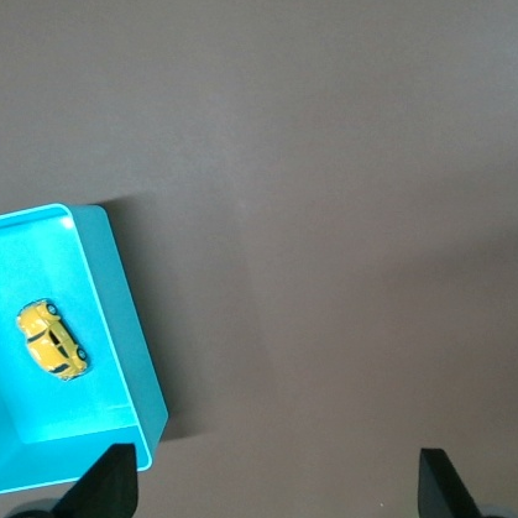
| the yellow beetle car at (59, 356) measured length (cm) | 10.8 |
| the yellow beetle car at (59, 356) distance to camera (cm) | 61.1 |
